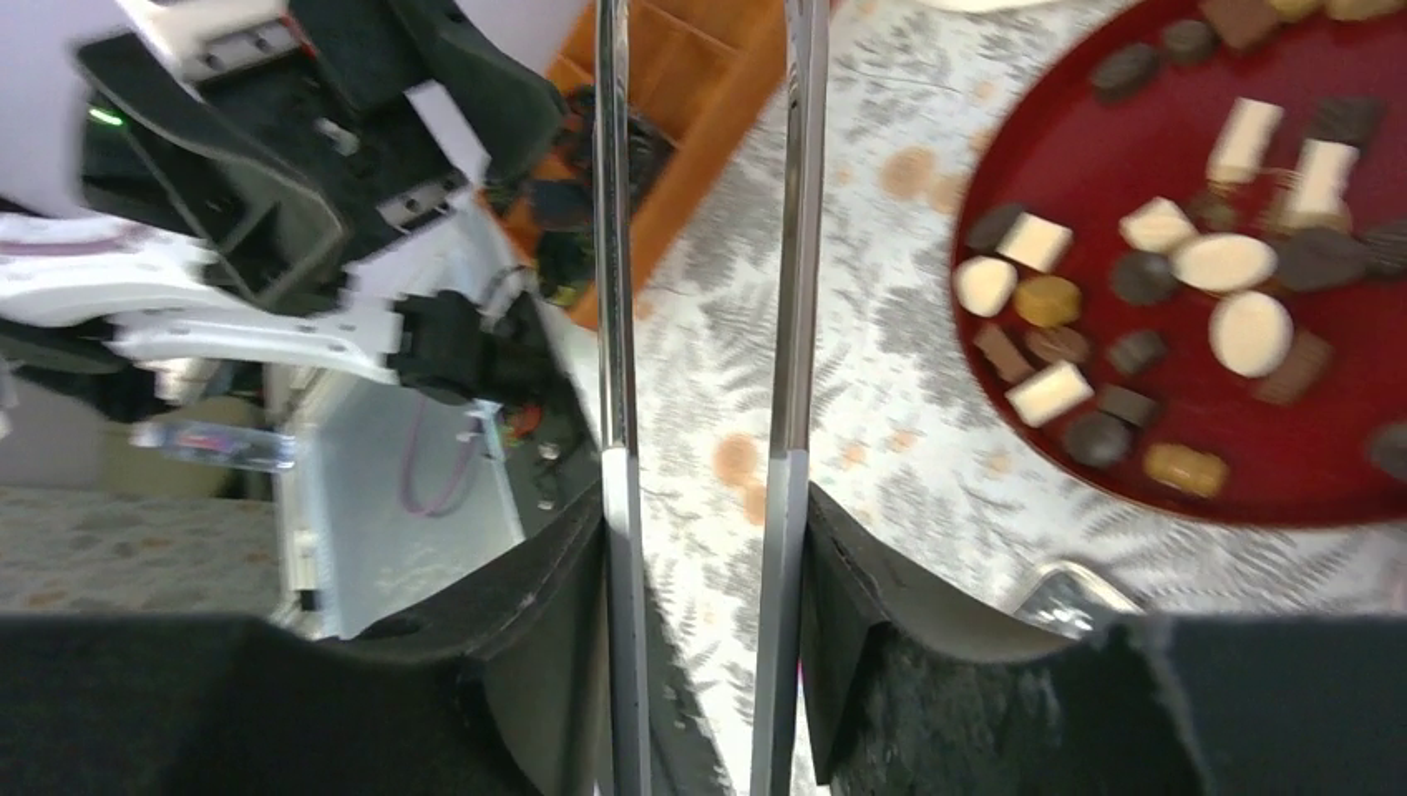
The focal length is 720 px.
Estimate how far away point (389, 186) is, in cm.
30.4
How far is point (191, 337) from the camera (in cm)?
53.2
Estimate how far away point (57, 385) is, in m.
1.380
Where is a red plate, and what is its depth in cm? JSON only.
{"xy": [1082, 158], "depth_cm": 41.9}
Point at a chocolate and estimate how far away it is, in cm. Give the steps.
Position in the image: (1097, 438)
Edges: (1085, 464), (1109, 415)
Size in pixels = sqrt((1109 - 1085)^2 + (464 - 415)^2) = 55 px
True size: about 2.8 cm
Distance = focal length * true size / size in pixels = 720 * 2.8 / 55 = 36.7 cm
